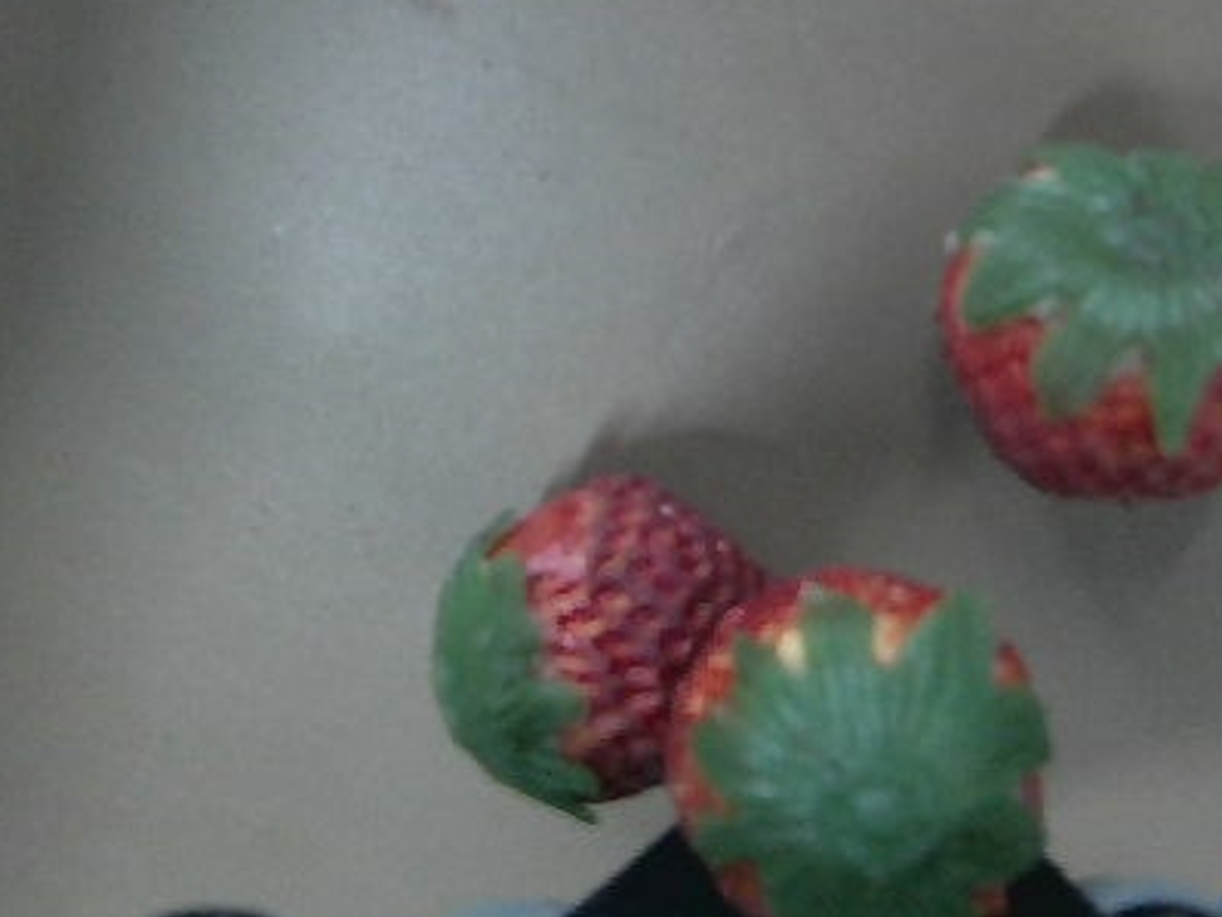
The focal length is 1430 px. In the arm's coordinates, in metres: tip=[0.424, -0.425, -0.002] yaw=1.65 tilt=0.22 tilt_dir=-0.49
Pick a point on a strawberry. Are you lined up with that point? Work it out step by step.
Strawberry: at (1131, 312)
Spot straight below the gripper: (838, 801)
Gap right in the image ≈ 0.024 m
Gap up in the image ≈ 0.068 m
Image right, in the arm's axes = (cos(yaw), sin(yaw)) = (cos(1.65), sin(1.65)) = (-0.079, 0.997)
Image up, in the arm's axes = (-sin(yaw), cos(yaw)) = (-0.997, -0.079)
Move = gap right × image right + gap up × image up = 0.024 × (-0.079, 0.997) + 0.068 × (-0.997, -0.079) = (-0.070, 0.019) m
Target = tip + move = (0.424, -0.425) + (-0.070, 0.019) = (0.354, -0.406) m
Distance to move = √((-0.070)² + 0.019²) = 0.073 m
Lined up (within 0.02 m)? 0.073 ≥ 0.02, so no
